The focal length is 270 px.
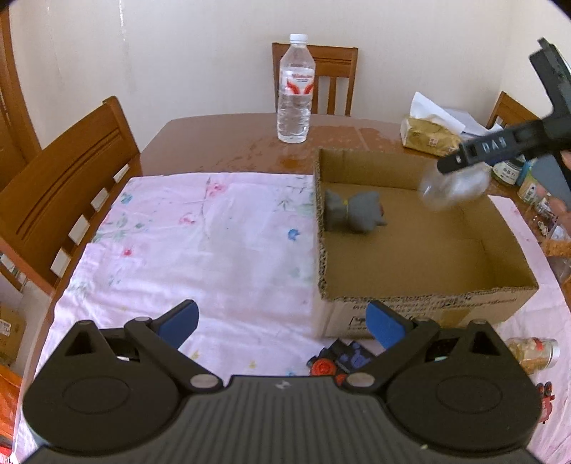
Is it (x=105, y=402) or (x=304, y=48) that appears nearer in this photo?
(x=105, y=402)

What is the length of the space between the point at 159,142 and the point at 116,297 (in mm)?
398

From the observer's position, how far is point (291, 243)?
0.326 m

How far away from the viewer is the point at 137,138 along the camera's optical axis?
4.154ft

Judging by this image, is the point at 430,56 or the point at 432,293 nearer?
the point at 432,293

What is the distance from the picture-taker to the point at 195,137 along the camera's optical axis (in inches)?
21.00

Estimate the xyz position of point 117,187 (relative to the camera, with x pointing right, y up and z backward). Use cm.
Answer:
(-30.0, 9.6, -41.1)

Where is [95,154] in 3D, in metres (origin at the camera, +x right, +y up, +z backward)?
(-0.376, 0.172, -0.415)

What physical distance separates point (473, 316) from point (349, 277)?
0.144 m

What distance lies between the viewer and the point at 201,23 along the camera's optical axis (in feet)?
2.810

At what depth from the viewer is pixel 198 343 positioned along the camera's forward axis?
23.4 centimetres

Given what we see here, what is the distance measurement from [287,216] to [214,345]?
7.65 inches

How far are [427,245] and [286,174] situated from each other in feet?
0.819

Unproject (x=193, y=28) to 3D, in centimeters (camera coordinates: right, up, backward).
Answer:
(-40.7, 96.3, -87.2)

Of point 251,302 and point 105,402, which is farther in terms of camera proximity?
point 251,302

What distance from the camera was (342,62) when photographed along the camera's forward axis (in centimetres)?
98.5

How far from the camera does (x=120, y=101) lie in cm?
108.8

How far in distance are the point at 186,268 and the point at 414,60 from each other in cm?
137.8

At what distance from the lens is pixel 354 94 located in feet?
3.755

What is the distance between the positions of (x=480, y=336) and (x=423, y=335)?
25 mm

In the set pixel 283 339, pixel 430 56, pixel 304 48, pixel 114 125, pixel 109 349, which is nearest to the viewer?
pixel 109 349

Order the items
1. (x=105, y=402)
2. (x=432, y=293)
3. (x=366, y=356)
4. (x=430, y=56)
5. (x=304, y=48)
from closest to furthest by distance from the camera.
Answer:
1. (x=105, y=402)
2. (x=366, y=356)
3. (x=432, y=293)
4. (x=304, y=48)
5. (x=430, y=56)

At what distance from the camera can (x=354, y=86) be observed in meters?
1.110
